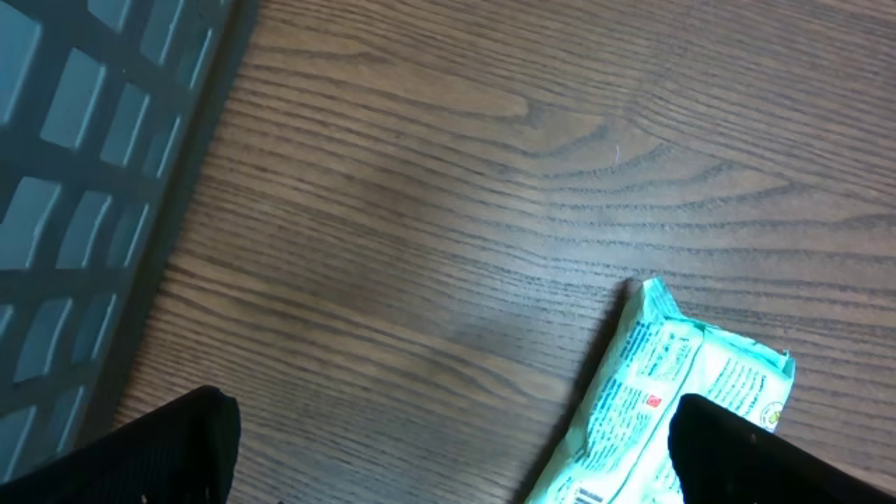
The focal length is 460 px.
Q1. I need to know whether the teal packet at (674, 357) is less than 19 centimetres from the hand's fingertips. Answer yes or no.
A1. Yes.

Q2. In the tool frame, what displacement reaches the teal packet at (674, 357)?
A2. 9.2 centimetres right, 4.6 centimetres down, 7.6 centimetres forward.

